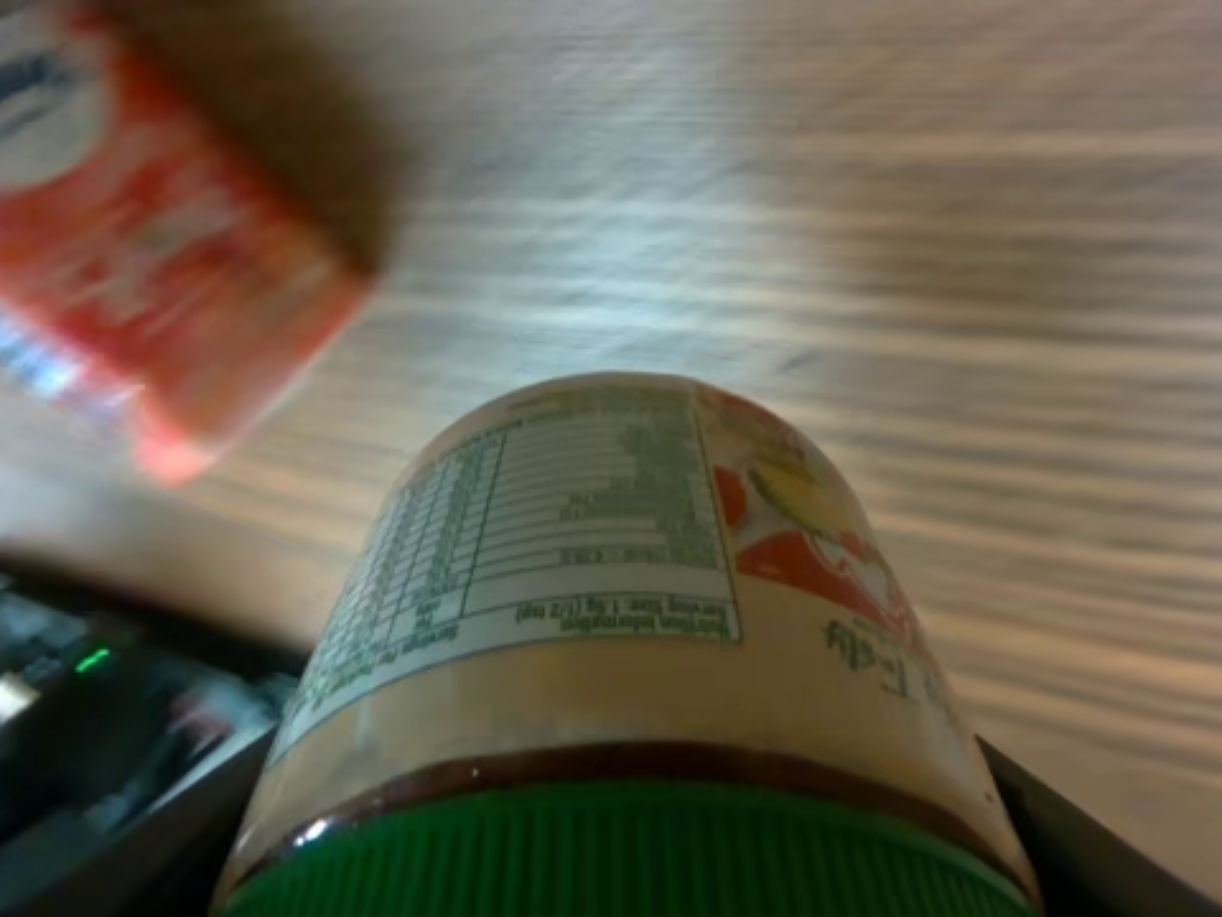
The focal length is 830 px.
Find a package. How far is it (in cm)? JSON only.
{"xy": [36, 189], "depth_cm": 13.4}
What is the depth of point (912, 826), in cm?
5.7
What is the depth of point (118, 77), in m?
0.144
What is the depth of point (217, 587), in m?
0.358
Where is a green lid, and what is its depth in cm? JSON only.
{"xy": [630, 849], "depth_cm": 5.1}
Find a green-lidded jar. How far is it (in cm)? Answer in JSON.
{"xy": [625, 722], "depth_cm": 5.8}
